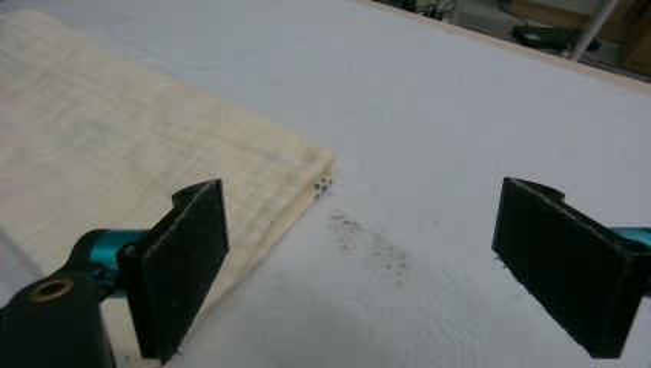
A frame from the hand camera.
Operator: Guess how far the spot at pixel (254, 279) is from the lens. Measure in cm.
Robot: 15.9
Operator: In this picture, how far from the camera is the spot at pixel (548, 289) (cm)?
Robot: 7.7
Operator: What's the distance from my viewpoint to the spot at pixel (501, 172) (cm)?
Robot: 22.0
Operator: what is distance of the spot at pixel (231, 37) to the camera
Measure in cm.
Robot: 32.0
